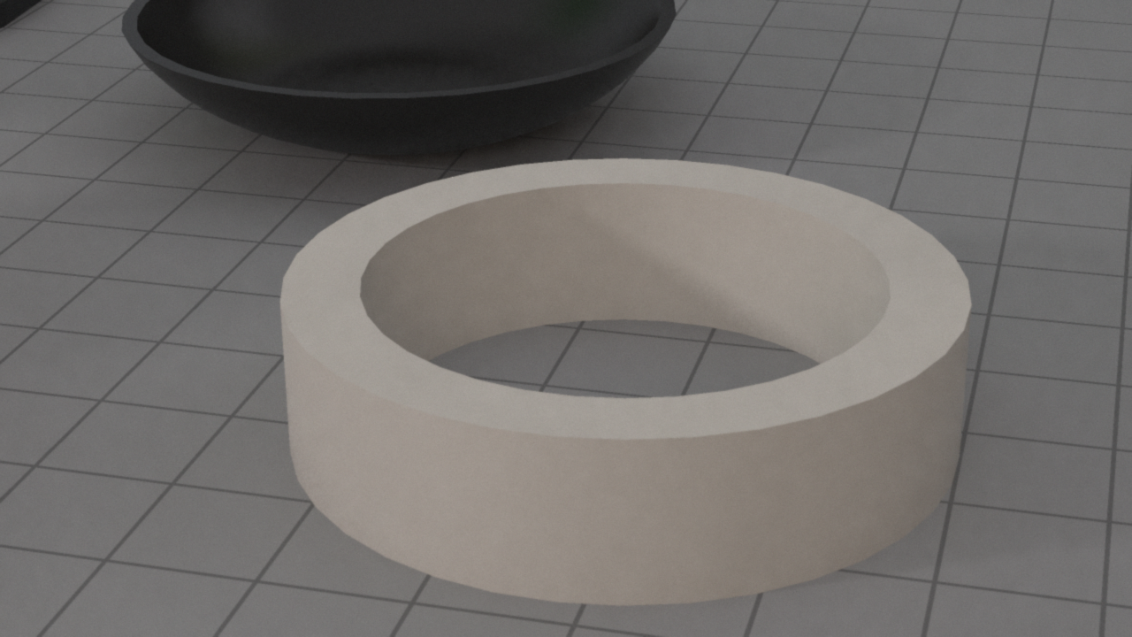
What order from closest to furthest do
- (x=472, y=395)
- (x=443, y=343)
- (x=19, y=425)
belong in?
(x=472, y=395), (x=19, y=425), (x=443, y=343)

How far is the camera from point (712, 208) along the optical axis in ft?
1.125

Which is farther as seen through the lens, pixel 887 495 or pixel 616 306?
pixel 616 306

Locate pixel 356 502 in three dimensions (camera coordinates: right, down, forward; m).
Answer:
(-0.028, 0.025, 0.288)

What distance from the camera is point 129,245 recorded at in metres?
0.385

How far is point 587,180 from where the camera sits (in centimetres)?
34.6

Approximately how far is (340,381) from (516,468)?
0.093 feet

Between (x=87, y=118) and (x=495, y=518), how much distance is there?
20.6 cm

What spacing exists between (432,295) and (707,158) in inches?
4.02

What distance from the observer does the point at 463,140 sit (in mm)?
408

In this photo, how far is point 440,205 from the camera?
1.103 ft

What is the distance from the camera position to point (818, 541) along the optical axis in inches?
10.97

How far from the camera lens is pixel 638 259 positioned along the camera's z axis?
350 mm

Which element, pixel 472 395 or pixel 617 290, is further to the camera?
pixel 617 290

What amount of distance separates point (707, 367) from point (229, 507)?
0.267 feet

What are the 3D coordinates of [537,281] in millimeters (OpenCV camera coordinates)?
(-5, -6, 349)

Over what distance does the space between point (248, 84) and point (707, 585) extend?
163 millimetres

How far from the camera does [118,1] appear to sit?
524 mm

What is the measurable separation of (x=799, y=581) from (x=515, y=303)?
8.7 centimetres

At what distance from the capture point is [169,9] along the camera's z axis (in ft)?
1.483

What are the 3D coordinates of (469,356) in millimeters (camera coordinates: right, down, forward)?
(-15, 6, 342)

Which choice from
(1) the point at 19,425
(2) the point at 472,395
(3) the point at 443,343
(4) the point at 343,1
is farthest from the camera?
(4) the point at 343,1
